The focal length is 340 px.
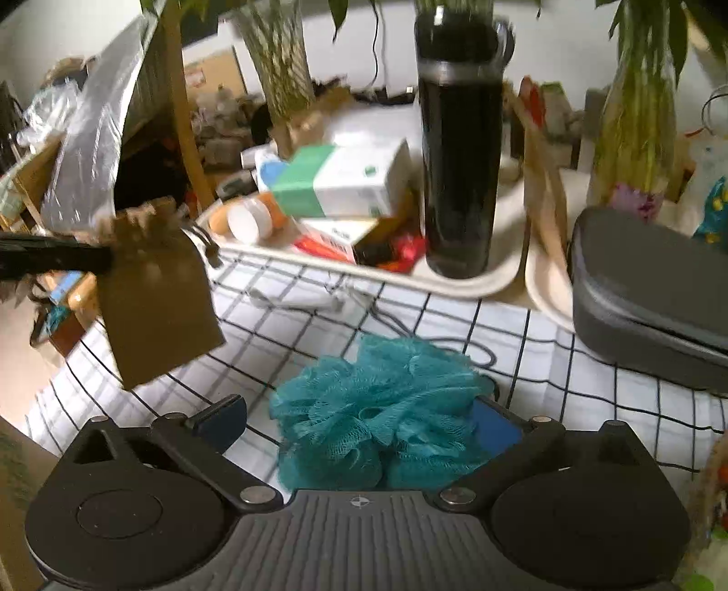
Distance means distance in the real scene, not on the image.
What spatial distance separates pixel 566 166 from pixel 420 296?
0.486m

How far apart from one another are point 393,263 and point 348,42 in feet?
2.786

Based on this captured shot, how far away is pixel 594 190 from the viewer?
32.4 cm

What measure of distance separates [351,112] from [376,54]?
546 millimetres

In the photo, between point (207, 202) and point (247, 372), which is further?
point (207, 202)

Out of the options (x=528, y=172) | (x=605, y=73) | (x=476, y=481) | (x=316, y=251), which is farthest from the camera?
(x=605, y=73)

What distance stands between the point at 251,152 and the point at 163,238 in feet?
1.322

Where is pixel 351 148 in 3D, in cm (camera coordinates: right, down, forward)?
(-1.0, -17.9, 33.5)

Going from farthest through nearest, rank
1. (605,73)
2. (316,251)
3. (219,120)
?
1. (219,120)
2. (605,73)
3. (316,251)

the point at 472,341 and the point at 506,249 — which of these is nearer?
the point at 472,341

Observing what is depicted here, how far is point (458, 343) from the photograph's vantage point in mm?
273

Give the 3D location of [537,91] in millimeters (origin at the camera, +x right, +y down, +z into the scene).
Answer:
(338, -429, 481)

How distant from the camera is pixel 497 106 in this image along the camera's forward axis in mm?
192

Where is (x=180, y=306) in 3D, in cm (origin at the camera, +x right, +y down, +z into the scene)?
(-12.8, -0.7, 22.1)

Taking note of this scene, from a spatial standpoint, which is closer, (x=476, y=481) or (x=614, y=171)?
(x=476, y=481)

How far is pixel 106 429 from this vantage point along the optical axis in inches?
2.64

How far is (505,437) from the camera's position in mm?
94

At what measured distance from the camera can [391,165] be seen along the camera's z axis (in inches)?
11.76

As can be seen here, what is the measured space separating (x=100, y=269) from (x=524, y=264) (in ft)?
1.192

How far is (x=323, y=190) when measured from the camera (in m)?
0.318

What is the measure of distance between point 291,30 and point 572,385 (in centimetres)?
52.5

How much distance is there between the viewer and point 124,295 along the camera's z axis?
0.193 metres

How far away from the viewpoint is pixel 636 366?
20.2 centimetres
